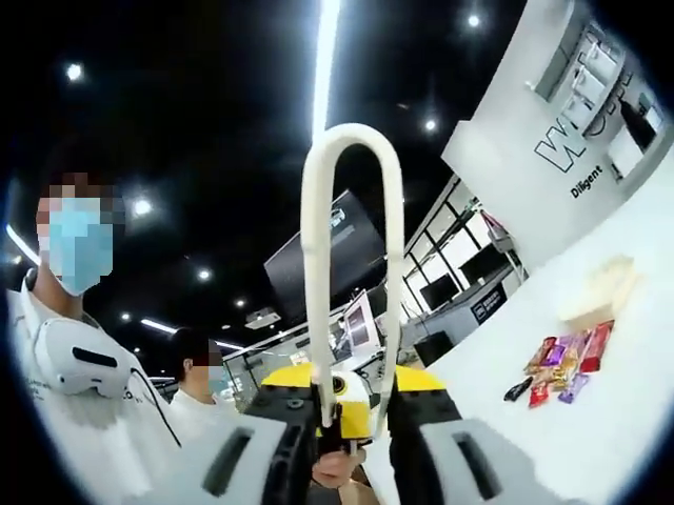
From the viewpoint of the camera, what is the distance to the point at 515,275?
2.076 metres

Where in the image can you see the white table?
(621, 420)

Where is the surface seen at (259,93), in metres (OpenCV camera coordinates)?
(-0.822, -1.600, 1.469)

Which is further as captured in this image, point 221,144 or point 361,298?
point 221,144

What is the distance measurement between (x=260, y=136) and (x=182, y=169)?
3.047ft

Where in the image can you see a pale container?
[600, 289]

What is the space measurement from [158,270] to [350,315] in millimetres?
3360

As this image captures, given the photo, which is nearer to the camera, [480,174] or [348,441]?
[348,441]

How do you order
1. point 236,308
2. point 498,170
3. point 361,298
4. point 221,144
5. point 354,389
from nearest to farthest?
point 354,389 → point 361,298 → point 221,144 → point 498,170 → point 236,308

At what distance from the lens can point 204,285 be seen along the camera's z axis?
335.1 centimetres

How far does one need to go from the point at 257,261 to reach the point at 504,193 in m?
3.781

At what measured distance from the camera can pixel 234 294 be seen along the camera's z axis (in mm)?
3941

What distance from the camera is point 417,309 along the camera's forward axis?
18.022 ft

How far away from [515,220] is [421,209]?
2332 mm

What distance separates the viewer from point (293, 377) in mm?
85

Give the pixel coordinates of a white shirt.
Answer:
(93,440)

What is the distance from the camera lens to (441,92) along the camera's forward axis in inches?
76.73

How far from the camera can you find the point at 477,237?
3.306 meters

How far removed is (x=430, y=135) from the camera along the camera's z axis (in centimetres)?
261.6

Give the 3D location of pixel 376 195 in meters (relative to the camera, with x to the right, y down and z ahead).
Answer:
(0.480, -1.193, 3.618)
